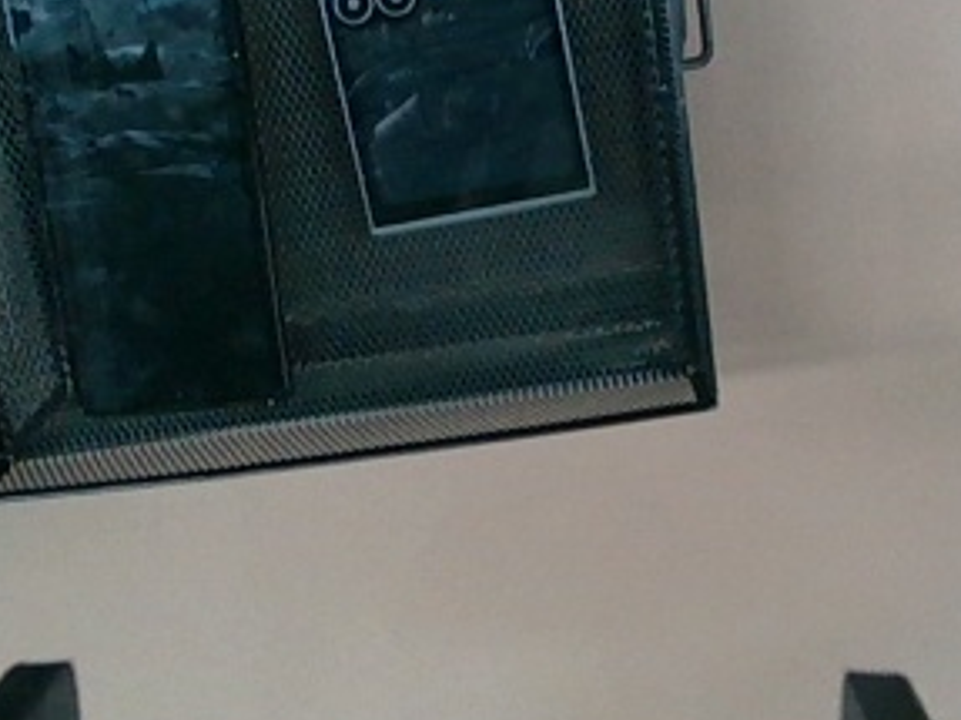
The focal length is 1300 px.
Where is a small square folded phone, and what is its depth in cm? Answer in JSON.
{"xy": [453, 85], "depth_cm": 39.7}
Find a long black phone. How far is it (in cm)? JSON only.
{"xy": [138, 162], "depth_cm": 40.4}
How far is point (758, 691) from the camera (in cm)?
60.9
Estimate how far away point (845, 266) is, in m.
0.559
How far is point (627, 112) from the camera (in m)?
0.424
